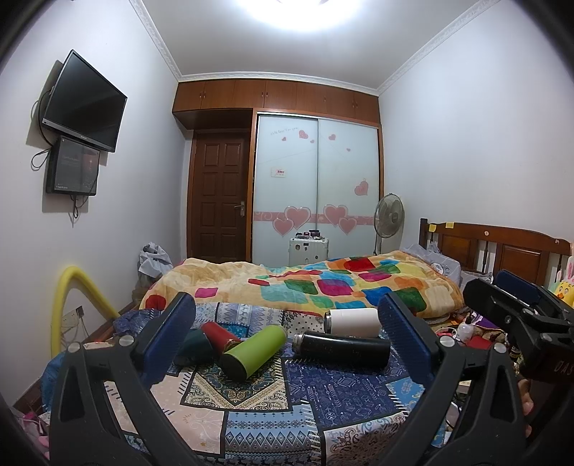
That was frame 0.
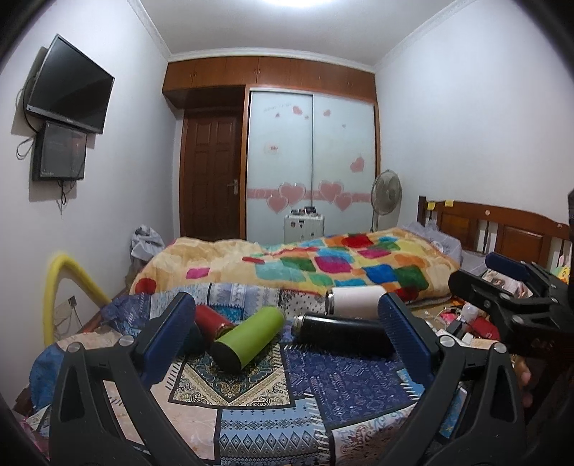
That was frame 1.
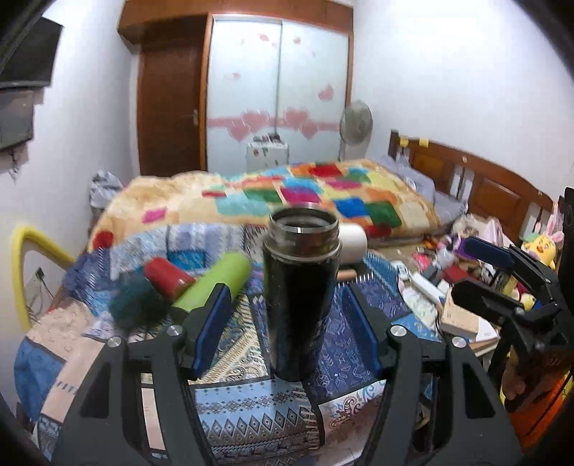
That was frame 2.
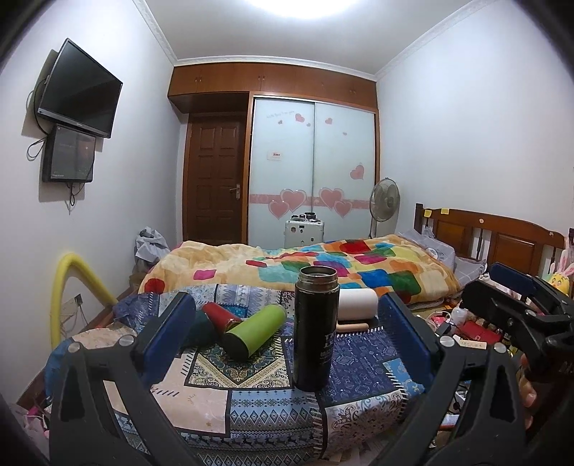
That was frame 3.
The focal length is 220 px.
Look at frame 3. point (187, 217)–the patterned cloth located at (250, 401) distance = 294 cm.
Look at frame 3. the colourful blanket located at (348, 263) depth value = 111 cm.
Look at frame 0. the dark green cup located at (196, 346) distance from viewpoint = 37 cm.
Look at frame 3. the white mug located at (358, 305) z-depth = 50 cm.
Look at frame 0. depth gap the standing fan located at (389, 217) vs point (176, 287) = 111 cm.
